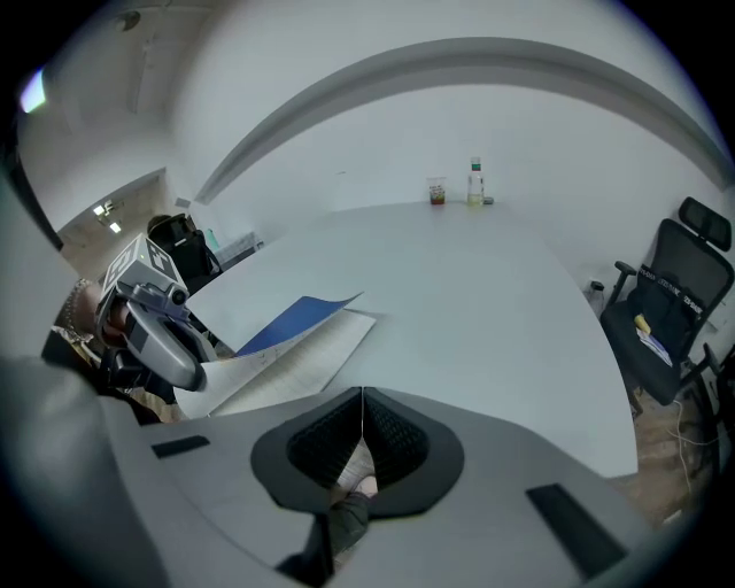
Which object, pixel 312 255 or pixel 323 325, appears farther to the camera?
pixel 312 255

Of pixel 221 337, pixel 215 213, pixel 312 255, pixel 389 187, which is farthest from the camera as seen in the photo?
pixel 215 213

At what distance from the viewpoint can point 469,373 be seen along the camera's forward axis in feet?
0.465

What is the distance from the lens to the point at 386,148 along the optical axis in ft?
2.356

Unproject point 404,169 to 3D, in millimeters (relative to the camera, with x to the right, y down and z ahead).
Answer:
(204, -673, 753)

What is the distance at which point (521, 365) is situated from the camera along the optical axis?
0.131 meters

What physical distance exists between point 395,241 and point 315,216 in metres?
0.993

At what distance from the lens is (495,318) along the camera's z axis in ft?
0.595

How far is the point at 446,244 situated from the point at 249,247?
1.904 m

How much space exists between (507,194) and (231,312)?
1.113 metres

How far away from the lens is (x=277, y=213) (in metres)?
1.300

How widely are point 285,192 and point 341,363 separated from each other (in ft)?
4.699

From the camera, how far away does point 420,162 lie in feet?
2.293

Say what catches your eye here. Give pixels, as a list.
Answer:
- white lined page [302, 365]

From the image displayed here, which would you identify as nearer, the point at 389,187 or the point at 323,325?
the point at 323,325

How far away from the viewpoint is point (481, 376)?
0.448ft

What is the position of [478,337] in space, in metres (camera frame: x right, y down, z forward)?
(0.124, 0.039, 0.169)

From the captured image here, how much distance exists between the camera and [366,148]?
0.752m
